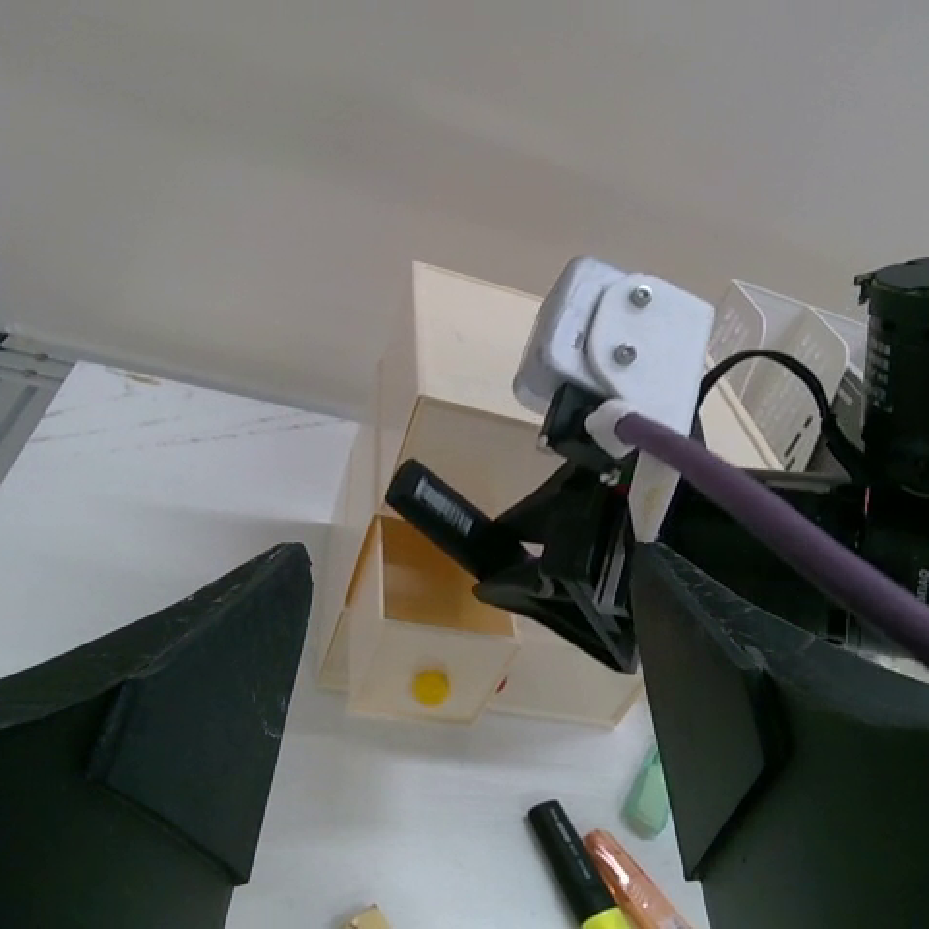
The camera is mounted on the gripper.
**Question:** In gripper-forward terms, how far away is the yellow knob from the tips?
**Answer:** about 0.08 meters

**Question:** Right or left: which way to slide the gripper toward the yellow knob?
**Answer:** left

